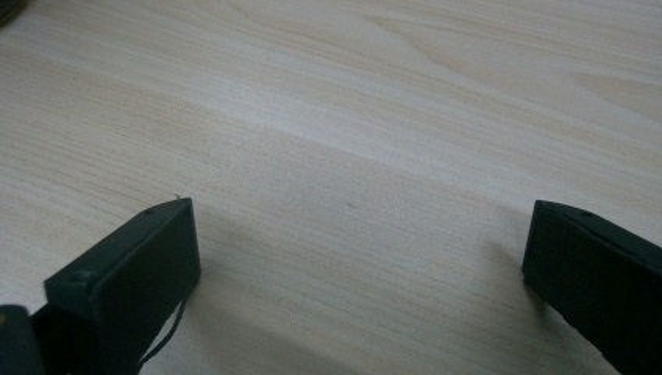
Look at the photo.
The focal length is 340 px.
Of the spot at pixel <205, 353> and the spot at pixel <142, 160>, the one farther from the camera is the spot at pixel <142, 160>.
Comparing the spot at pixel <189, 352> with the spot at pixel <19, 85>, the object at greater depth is the spot at pixel <19, 85>.
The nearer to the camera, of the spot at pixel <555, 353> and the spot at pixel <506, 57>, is the spot at pixel <555, 353>.
